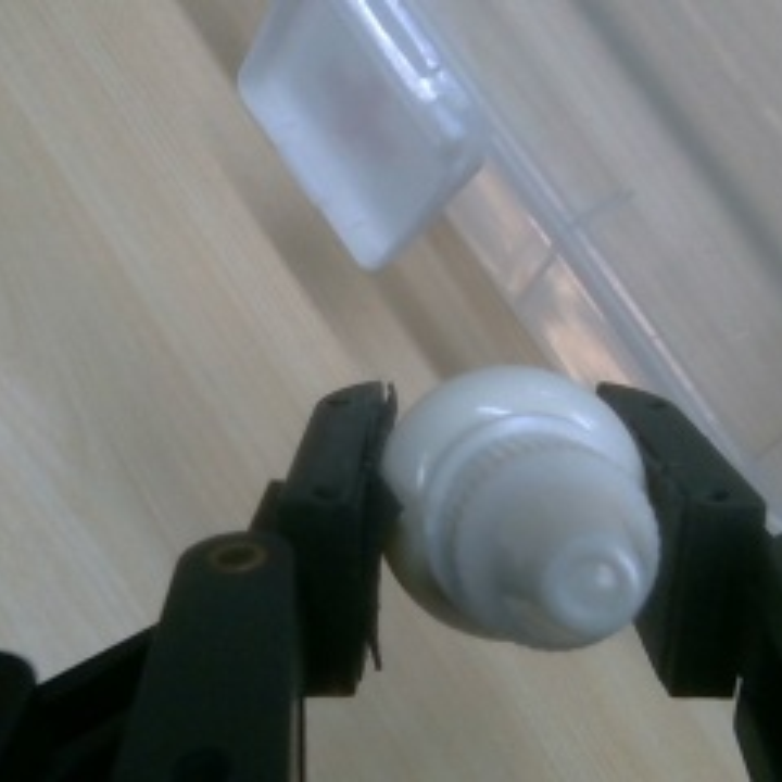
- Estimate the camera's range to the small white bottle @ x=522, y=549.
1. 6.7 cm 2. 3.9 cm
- 1.
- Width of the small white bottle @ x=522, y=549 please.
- 2.7 cm
